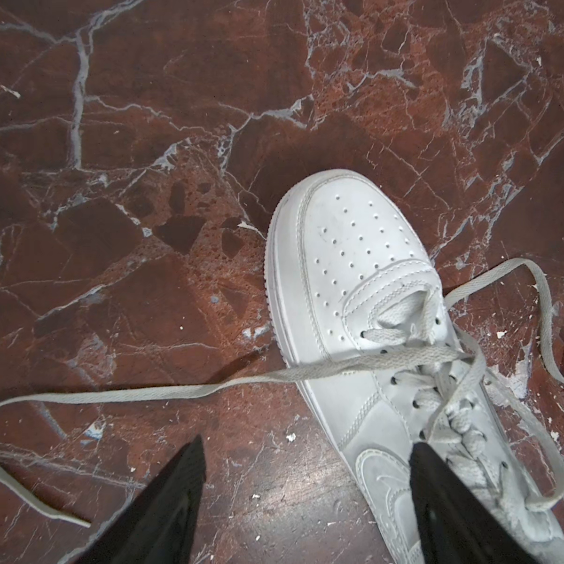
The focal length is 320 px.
<question>Move the end effector until it points at the white sneaker at (x=353, y=280) — how far in each direction, sideways and vertical? Tell me briefly.</question>
<answer>1.0 inches right and 0.6 inches up in the tool frame.</answer>
<question>tcp to the white sneaker at (x=353, y=280) along the approach axis, how far
Tell me briefly.</question>
<answer>3.3 inches along the approach axis.</answer>
